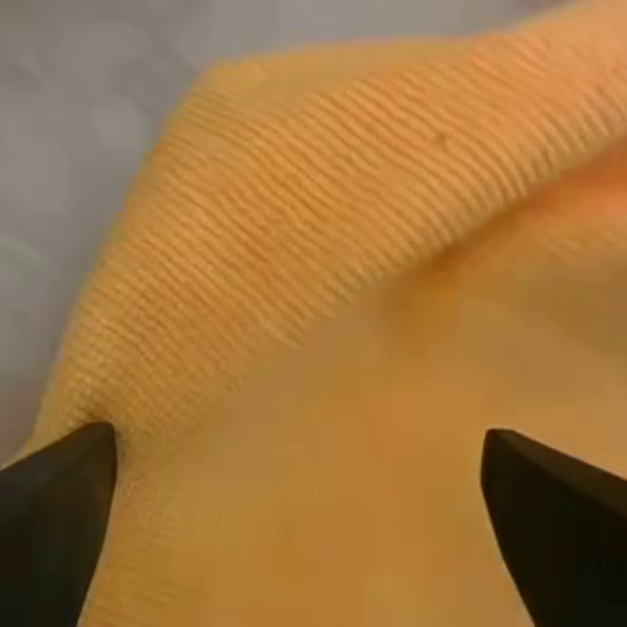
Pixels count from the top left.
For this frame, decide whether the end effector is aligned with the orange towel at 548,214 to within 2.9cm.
nope
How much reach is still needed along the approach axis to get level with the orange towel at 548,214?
4.7cm in the pointing direction.
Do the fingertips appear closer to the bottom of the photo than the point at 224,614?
Nope.
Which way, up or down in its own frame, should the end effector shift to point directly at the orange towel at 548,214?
Shift up.
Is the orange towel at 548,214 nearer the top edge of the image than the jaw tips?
Yep.
